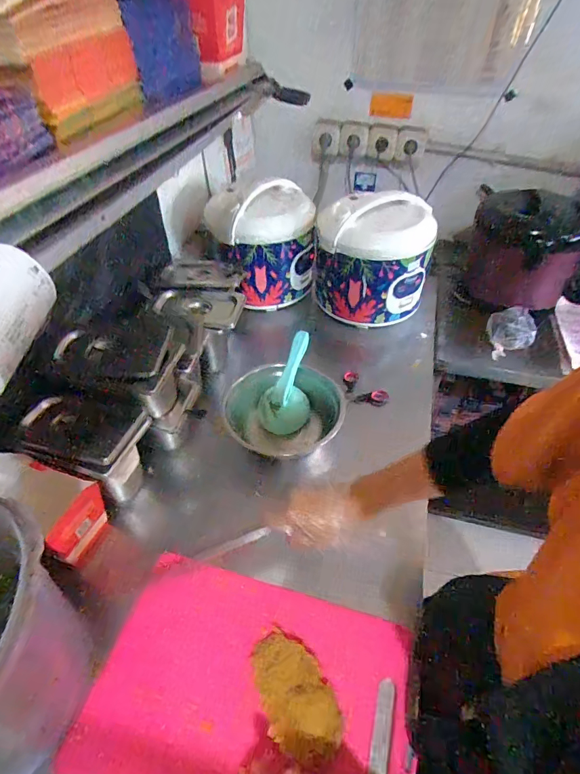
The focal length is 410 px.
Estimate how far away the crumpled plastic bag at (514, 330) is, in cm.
101.7
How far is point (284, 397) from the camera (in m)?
0.753
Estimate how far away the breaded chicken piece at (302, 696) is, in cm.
46.2
